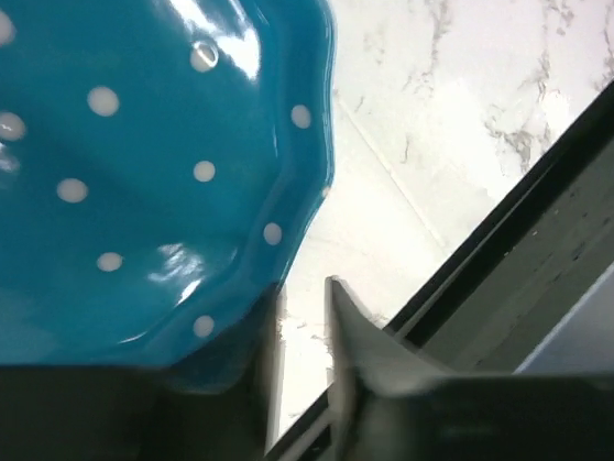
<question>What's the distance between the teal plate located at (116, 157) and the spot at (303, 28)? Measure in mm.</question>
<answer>Roughly 73 mm in a straight line.</answer>
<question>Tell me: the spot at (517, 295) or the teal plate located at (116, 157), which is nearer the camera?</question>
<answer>It looks like the teal plate located at (116, 157) is nearer.</answer>
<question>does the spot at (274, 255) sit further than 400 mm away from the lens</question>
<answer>No</answer>
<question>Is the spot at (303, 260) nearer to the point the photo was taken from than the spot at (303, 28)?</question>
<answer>No</answer>
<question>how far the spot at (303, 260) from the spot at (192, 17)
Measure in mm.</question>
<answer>It comes to 111 mm.</answer>
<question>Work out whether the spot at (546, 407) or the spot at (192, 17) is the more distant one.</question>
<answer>The spot at (192, 17) is farther.</answer>
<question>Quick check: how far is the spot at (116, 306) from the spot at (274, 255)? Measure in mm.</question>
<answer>About 61 mm.</answer>
